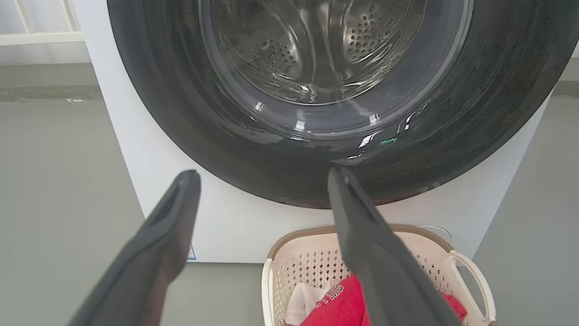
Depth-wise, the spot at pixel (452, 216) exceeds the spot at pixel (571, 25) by 214 mm.
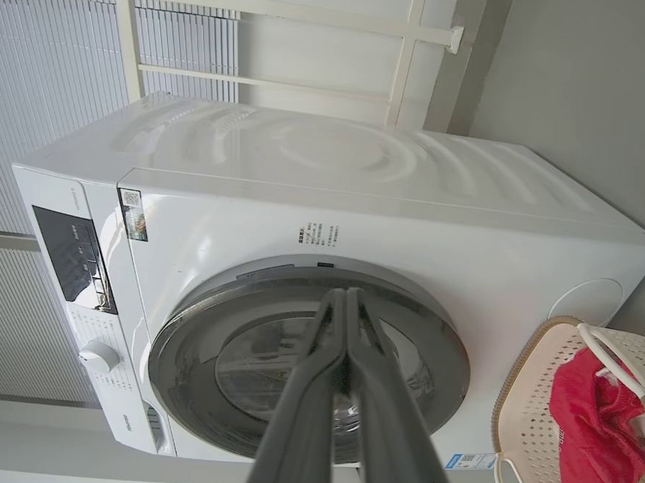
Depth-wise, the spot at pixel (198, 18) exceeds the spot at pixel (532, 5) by 307 mm.
